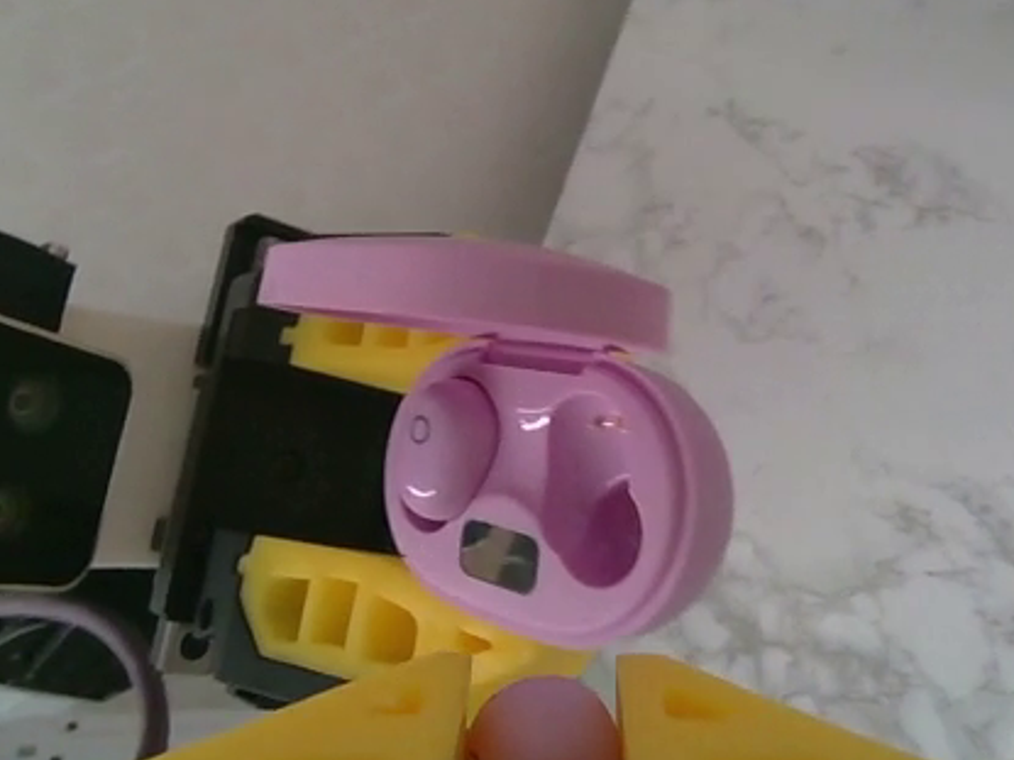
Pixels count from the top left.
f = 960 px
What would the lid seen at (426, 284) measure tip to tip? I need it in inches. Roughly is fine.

2 in

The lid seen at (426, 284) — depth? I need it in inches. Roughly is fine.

4 in

